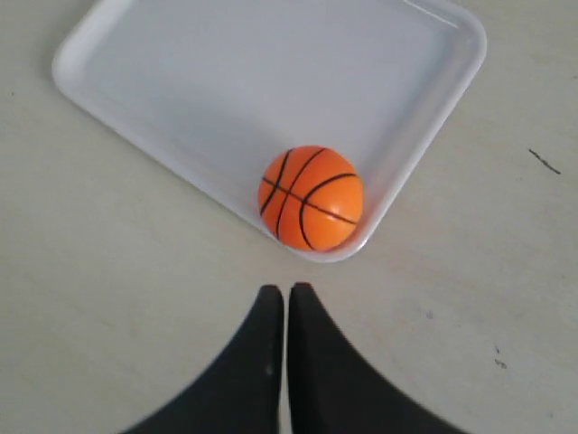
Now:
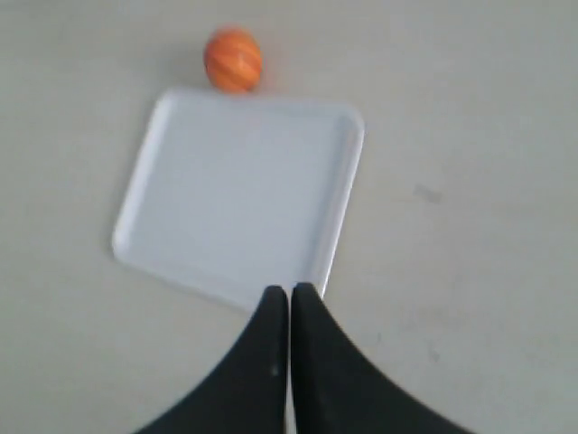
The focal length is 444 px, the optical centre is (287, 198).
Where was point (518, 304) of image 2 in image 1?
out of view
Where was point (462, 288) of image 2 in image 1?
[565, 278]
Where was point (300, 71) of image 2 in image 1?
out of view
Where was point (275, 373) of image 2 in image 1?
on the gripper
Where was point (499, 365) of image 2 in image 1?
out of view
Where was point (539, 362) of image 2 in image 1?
out of view
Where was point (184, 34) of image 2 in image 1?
out of view
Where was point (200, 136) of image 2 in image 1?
out of view
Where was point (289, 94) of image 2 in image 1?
out of view
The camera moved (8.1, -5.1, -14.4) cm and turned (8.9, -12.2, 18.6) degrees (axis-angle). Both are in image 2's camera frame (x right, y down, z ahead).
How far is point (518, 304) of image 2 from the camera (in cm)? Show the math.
Same point in image 1: out of view, so can't triangulate
Depth by eye ≈ 33.6 cm
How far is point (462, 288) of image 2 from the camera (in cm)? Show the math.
Same point in image 1: (565, 278)
Lens distortion: small
Corrected for the turn = (565, 278) rotated by (-8.9, 12.2, -18.6) degrees = (756, 240)
Parallax in x = 756 − 462 = 294 px
Pixels from centre = 756 − 287 = 469 px
Depth = (focal length × move right − pixels from centre × move ahead) / parallax = (444 × 8.1 − 469 × (-14.4)) / 294 = (3596.4 − (-6753.6)) / 294 = 10350 / 294 = 35.2 cm
